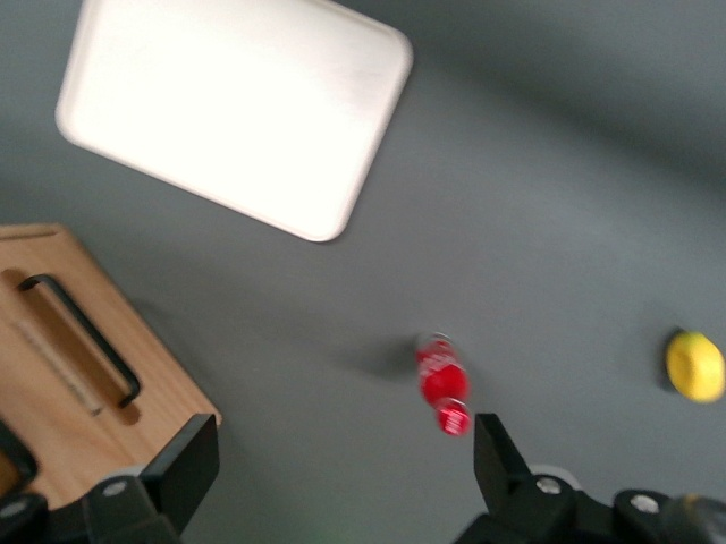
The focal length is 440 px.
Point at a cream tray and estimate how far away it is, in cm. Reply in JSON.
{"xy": [228, 113], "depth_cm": 53.9}
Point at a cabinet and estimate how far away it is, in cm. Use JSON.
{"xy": [160, 391], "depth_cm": 53.7}
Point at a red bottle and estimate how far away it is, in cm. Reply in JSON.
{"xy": [442, 387], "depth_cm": 44.6}
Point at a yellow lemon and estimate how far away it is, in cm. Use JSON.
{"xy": [694, 365], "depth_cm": 52.6}
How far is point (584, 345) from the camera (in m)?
0.574
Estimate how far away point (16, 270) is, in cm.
46.5
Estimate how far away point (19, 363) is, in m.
0.403
